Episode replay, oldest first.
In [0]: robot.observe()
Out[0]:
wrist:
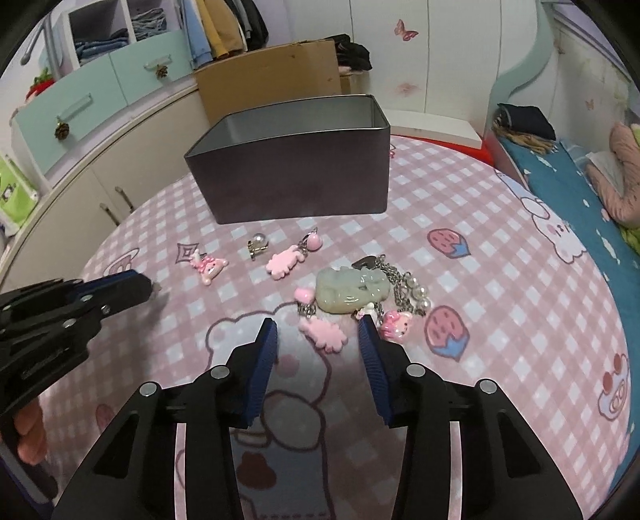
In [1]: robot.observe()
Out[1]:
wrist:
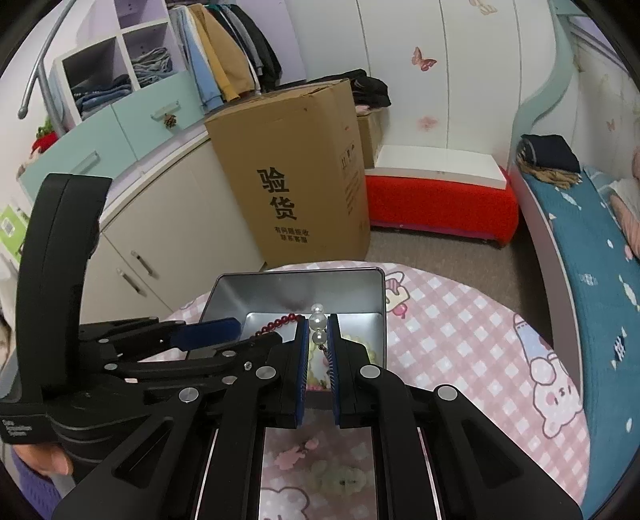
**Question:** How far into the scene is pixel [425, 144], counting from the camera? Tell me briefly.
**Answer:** The image puts pixel [425, 144] at a depth of 1.169 meters.

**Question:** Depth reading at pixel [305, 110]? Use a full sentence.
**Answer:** From the viewpoint of this photo, pixel [305, 110] is 0.569 meters away.

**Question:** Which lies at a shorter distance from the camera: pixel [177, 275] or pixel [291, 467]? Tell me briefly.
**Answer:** Depth-wise, of pixel [177, 275] and pixel [291, 467], the nearer is pixel [291, 467].

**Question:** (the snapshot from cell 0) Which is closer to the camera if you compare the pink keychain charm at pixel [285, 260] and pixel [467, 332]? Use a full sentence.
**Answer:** Looking at the pink keychain charm at pixel [285, 260] and pixel [467, 332], the camera sits closer to pixel [467, 332].

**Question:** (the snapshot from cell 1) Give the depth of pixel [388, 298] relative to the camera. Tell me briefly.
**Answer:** Measured from the camera, pixel [388, 298] is 0.239 meters away.

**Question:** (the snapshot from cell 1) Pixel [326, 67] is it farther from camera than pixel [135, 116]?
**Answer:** yes

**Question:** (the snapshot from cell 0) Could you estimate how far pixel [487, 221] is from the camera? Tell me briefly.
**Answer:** The depth at pixel [487, 221] is 0.163 meters.

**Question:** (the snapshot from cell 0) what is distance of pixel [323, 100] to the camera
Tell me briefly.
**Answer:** Pixel [323, 100] has a depth from the camera of 0.191 meters.

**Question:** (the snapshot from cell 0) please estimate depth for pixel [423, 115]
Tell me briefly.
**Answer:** The z-distance from the camera to pixel [423, 115] is 1.098 meters.

